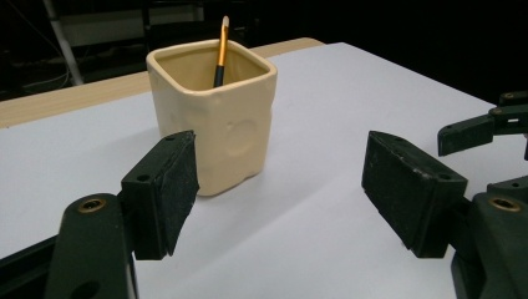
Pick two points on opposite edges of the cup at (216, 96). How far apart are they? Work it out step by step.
Real span ~ 13.0 cm
Opposite edges: (206, 40), (234, 185)
Span in pixels = sqrt((234 - 206)**2 + (185 - 40)**2) = 148 px
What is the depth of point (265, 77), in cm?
19.7
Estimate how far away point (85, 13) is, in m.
1.374
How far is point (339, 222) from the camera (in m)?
0.239
